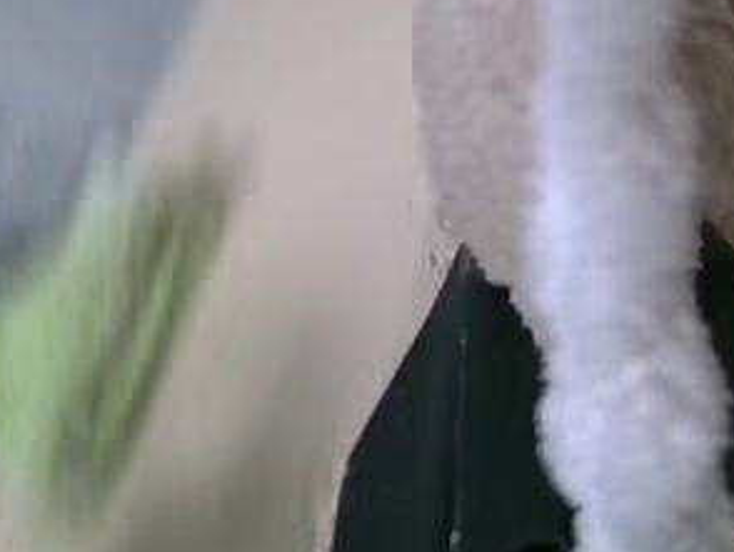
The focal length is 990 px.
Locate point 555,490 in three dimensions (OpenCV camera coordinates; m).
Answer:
(0.011, 0.013, 0.059)

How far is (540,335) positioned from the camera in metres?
0.064

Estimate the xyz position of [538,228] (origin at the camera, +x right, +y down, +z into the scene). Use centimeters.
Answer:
(1.1, -0.3, 6.3)

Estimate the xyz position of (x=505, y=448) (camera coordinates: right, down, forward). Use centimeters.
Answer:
(0.9, 1.0, 6.1)

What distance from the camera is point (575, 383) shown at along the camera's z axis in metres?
0.061

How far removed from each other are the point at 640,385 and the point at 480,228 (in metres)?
0.017

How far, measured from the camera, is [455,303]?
69 millimetres

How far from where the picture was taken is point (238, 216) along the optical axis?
1.538 ft

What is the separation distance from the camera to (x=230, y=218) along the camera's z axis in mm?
477

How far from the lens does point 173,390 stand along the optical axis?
452mm

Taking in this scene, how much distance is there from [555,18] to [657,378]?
23 mm

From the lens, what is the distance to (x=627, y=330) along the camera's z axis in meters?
0.060

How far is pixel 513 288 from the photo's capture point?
6.7cm

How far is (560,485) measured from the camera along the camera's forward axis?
6.0 centimetres
